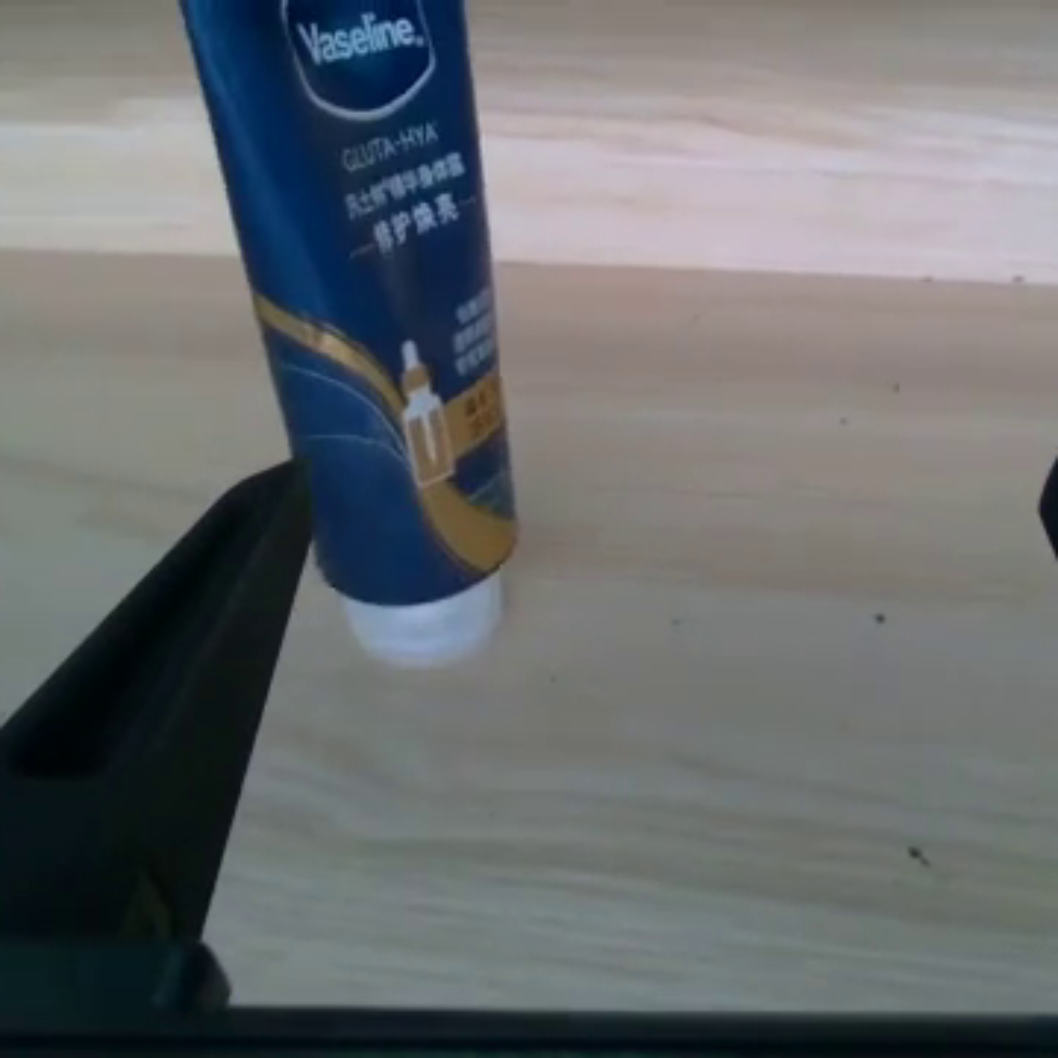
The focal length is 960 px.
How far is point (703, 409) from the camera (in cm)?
43.7
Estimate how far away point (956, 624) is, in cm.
31.4
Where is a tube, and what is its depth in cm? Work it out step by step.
Location: (368, 324)
Edge pixels: (263, 338), (494, 311)
Size in pixels = sqrt((494 - 263)**2 + (338 - 311)**2) = 233 px
Actual size ~ 5.9 cm
Distance from the camera = focal length * actual size / size in pixels = 960 * 5.9 / 233 = 24.3 cm
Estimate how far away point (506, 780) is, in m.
0.264
